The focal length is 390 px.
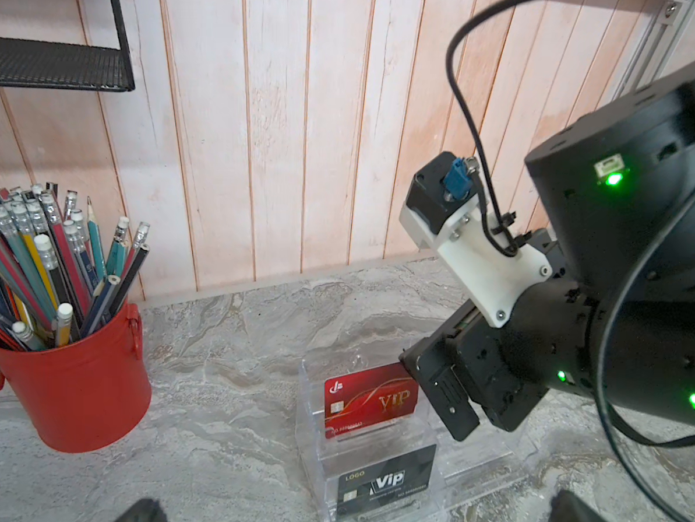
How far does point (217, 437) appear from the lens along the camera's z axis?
344 mm

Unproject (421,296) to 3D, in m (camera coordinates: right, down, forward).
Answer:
(0.101, 0.048, 0.533)

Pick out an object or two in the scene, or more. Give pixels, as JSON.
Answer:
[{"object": "clear acrylic rack", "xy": [471, 462]}]

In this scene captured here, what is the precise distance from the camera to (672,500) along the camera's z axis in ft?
1.131

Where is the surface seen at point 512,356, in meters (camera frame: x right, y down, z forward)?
(0.088, 0.048, 0.204)

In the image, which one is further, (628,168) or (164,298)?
(164,298)

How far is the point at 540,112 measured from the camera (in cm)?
61.5

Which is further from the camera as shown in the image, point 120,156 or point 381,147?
point 381,147

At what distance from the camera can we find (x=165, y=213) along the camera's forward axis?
0.465m

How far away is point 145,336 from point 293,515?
0.799 feet

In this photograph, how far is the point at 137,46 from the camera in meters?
0.380

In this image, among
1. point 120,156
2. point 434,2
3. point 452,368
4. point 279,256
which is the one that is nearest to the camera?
point 452,368

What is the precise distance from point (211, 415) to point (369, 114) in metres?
0.371

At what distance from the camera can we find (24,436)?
1.073 ft

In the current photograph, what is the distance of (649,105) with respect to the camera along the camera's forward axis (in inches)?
4.51

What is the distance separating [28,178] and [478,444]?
49.8cm

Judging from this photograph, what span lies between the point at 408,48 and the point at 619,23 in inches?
13.86

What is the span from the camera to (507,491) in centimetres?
33.3
